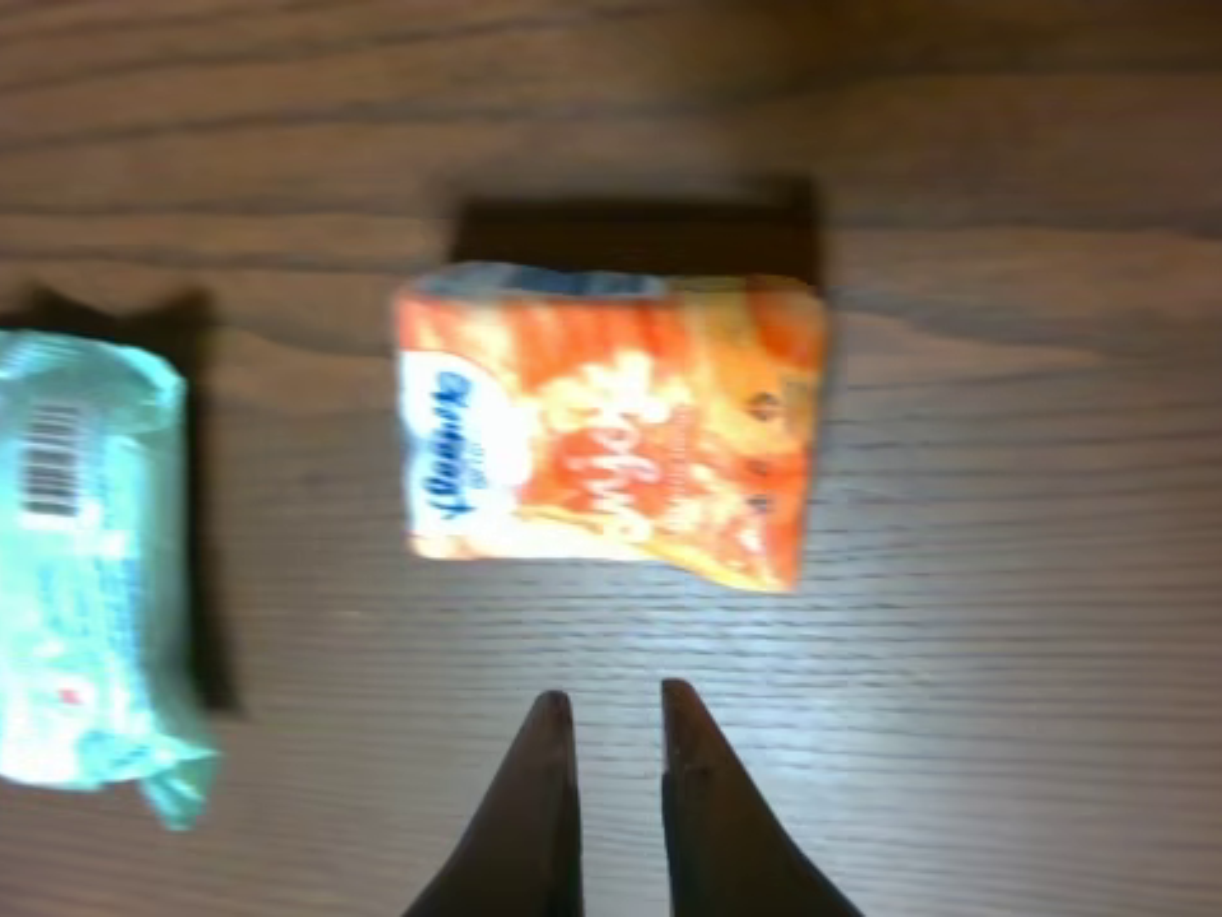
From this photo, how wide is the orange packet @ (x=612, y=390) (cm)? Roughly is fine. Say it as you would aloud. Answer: five centimetres
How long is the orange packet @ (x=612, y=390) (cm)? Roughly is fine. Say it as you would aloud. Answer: seven centimetres
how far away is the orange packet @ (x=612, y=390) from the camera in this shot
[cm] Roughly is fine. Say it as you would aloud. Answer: thirteen centimetres
